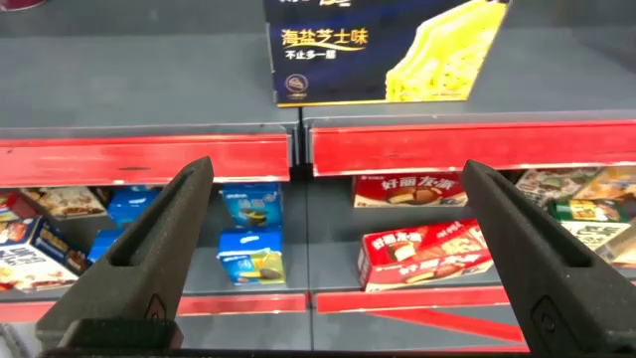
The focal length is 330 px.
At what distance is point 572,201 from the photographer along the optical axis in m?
0.510

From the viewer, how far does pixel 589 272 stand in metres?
0.073

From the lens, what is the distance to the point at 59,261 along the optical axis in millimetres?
512

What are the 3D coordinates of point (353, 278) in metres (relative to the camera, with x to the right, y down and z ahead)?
(0.068, 0.177, 0.580)

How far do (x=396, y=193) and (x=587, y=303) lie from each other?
575mm

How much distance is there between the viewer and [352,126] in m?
0.263

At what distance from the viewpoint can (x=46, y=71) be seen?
0.316m

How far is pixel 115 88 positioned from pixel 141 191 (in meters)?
0.283

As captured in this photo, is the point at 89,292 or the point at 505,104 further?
the point at 505,104

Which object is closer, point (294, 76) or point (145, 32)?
point (294, 76)

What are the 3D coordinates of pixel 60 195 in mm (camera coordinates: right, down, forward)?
(-473, 27, 590)

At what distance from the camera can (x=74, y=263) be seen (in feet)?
1.776

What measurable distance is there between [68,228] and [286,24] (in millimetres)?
646

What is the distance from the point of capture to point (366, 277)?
1.765 ft

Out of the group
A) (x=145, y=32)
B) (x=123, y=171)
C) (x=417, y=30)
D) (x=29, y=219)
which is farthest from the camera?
(x=29, y=219)

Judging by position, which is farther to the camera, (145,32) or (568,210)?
(568,210)

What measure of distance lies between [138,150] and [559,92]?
1.177 feet

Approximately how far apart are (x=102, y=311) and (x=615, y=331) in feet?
0.325

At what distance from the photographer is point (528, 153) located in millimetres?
267

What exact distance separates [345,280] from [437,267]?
16.1 cm

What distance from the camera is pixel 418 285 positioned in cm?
57.1

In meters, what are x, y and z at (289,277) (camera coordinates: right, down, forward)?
(-0.047, 0.177, 0.584)

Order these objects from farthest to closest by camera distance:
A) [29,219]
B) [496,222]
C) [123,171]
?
[29,219], [123,171], [496,222]
